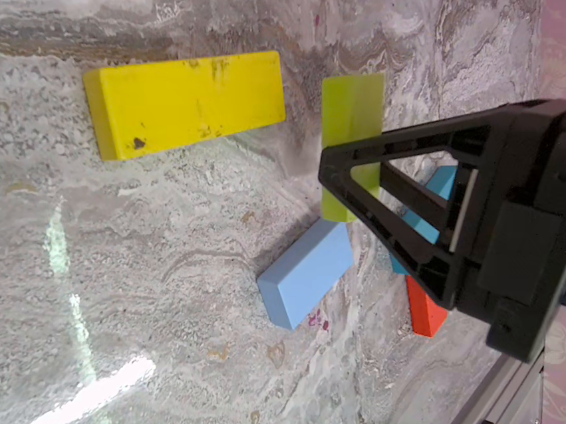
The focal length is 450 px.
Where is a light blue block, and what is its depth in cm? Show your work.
Position in the image: (317, 260)
Opposite edges: (267, 312), (347, 232)
Span in the image = √((347 - 267)² + (312 - 232)²) = 113 px
Physical span ≈ 6.2 cm
Distance from the camera = focal length × physical span / span in the image = 450 × 6.2 / 113 = 24.7 cm
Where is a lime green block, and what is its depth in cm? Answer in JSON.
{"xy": [352, 102], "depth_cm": 19.0}
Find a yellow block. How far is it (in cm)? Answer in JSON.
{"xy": [161, 105], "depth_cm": 16.3}
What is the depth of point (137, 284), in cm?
18.2
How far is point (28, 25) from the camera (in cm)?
14.4
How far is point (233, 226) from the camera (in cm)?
21.3
